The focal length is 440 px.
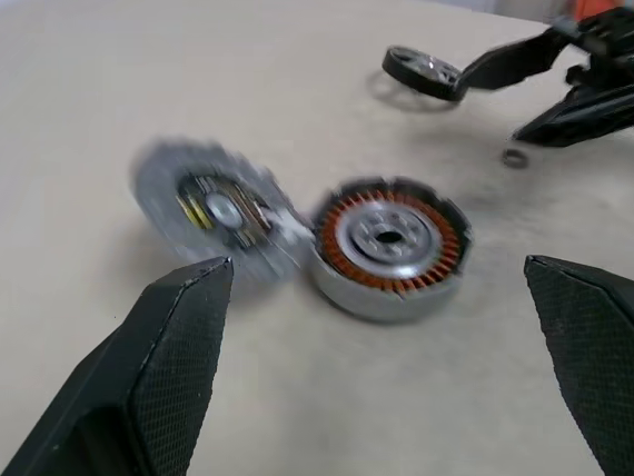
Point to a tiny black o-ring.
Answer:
[515, 158]

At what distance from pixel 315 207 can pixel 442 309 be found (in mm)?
98

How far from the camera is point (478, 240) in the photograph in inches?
9.78

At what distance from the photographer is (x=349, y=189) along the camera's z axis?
0.25 meters

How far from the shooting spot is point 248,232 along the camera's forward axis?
0.21 meters

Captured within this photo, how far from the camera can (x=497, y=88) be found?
32.8 cm

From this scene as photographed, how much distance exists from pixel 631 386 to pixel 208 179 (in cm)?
18.4

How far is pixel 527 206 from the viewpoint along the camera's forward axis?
26.8cm

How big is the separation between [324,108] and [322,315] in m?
0.20

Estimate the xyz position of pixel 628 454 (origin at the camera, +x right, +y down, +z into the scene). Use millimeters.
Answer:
(49, 34, 67)

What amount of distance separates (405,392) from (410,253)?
7.0cm

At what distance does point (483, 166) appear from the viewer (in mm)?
298

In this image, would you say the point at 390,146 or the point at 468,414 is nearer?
the point at 468,414

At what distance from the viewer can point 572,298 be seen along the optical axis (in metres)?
0.08

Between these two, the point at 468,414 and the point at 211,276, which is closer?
the point at 211,276

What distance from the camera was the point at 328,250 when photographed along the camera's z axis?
0.737ft

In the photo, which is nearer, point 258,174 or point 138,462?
point 138,462

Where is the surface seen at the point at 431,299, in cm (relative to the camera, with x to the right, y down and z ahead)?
(5.5, 3.0, 21.1)
